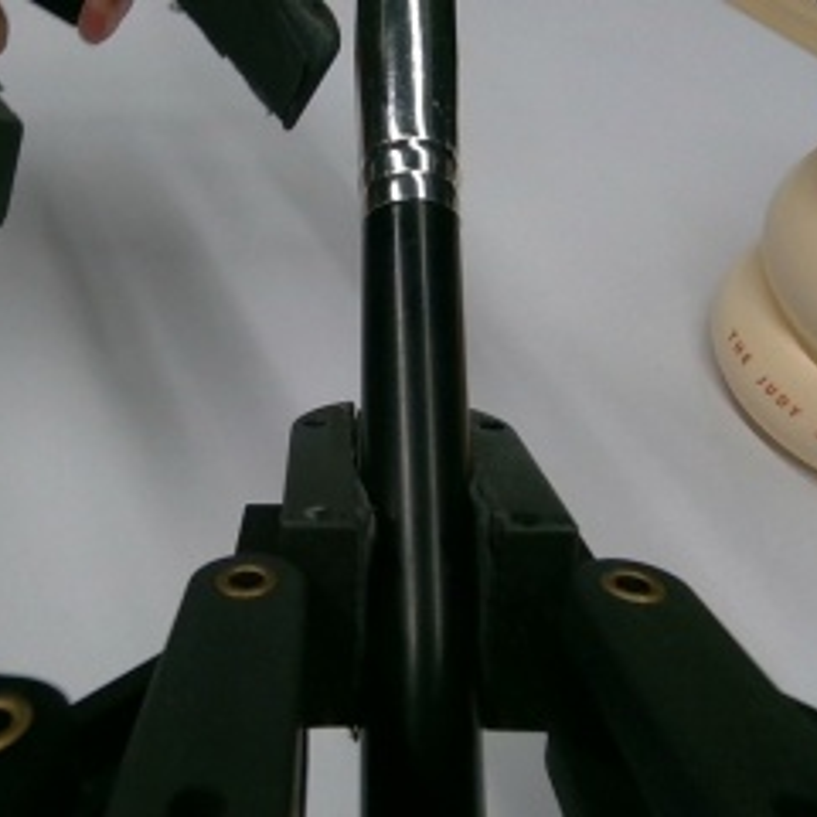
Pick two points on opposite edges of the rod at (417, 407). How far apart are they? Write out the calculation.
Real size ≈ 1.2 cm
Edge pixels: (361, 410), (467, 406)
Size in pixels = √((467 − 361)² + (410 − 406)²) = 106 px
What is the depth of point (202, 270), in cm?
26.3
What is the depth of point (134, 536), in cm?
20.2
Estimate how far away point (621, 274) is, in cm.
25.9
